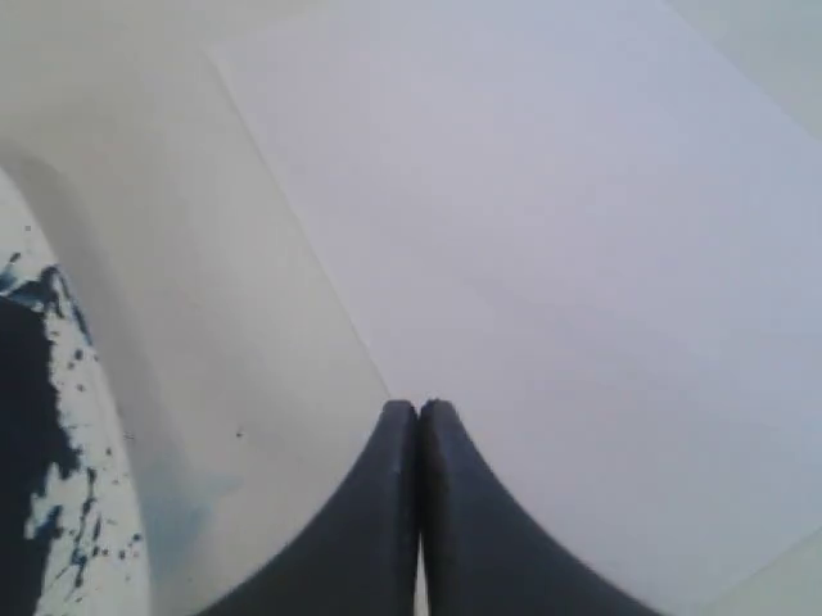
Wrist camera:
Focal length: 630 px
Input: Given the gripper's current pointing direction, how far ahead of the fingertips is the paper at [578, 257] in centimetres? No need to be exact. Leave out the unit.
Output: 13
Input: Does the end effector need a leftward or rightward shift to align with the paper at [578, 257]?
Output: right
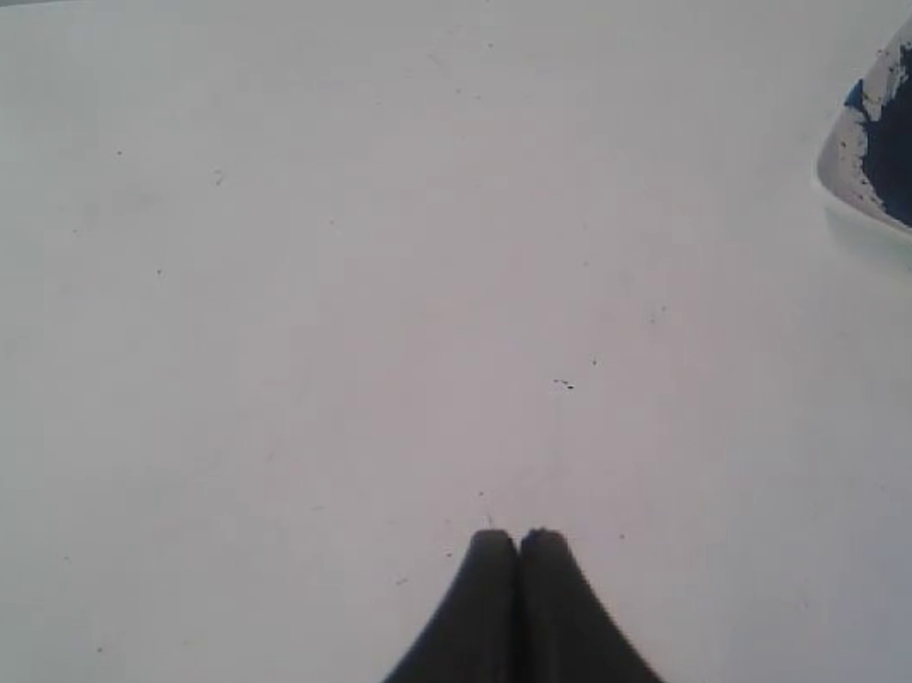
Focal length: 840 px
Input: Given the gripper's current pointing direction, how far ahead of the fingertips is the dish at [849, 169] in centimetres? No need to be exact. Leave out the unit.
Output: 29
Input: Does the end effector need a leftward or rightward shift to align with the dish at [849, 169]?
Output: right
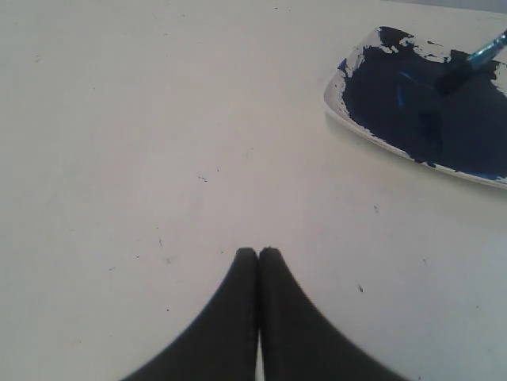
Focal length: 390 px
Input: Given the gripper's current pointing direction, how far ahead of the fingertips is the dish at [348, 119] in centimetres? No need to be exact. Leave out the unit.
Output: 27
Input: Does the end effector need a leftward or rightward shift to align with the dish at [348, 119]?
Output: right
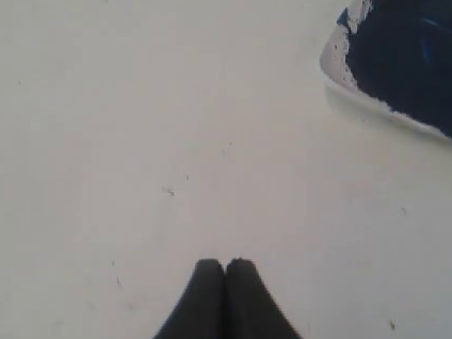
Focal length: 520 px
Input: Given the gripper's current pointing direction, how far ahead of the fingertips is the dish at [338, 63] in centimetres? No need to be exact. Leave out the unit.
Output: 30
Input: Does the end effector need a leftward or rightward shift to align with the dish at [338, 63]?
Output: right
